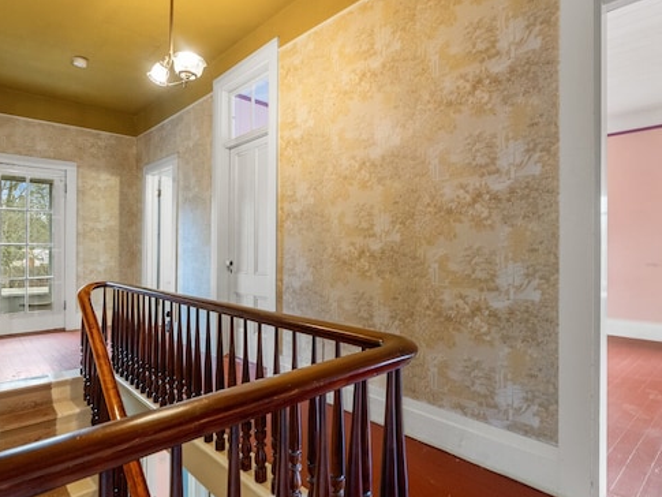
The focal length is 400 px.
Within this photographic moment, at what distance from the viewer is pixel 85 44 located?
3.79 metres

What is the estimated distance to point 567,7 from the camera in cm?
187

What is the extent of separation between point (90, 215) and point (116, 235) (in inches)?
17.3

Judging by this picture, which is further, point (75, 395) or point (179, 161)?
point (179, 161)

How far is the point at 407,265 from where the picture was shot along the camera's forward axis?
2460mm

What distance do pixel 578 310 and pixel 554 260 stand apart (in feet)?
0.78

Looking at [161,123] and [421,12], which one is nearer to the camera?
[421,12]

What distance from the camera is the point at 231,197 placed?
399 centimetres

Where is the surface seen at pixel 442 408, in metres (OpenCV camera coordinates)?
(0.61, 0.89, 2.26)

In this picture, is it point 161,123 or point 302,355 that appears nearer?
point 302,355

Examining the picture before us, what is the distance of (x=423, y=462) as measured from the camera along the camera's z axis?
6.94ft

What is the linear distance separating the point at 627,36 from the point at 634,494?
361cm

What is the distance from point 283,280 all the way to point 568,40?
7.67 ft

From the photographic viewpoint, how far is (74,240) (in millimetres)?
5222

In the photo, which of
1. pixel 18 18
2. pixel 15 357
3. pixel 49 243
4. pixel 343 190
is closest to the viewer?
pixel 343 190

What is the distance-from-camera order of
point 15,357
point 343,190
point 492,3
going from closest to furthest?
point 492,3
point 343,190
point 15,357

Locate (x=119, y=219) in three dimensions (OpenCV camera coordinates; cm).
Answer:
(-309, -42, 563)

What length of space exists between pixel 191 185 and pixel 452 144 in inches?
124

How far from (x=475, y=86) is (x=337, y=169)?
1.04 meters

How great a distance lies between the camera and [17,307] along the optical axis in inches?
191

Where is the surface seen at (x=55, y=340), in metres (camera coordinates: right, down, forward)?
(-3.39, 1.13, 4.66)

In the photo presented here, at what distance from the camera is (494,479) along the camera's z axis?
1975mm

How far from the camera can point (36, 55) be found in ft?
13.1
